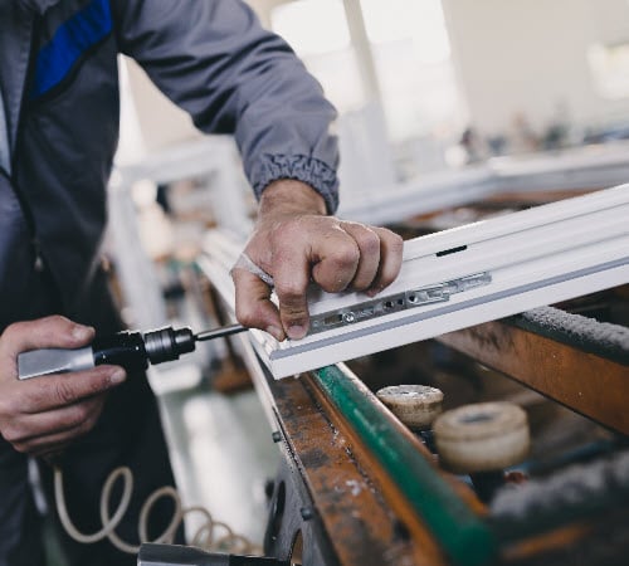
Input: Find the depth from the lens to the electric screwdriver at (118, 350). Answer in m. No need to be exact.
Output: 1.00 m
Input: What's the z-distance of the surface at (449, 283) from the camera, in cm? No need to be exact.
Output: 91 cm
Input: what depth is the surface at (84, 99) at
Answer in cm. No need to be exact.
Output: 127 cm
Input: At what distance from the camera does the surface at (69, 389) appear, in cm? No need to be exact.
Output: 98 cm
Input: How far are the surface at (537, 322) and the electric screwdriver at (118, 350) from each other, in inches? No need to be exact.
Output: 16 in
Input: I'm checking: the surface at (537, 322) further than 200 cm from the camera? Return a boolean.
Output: False
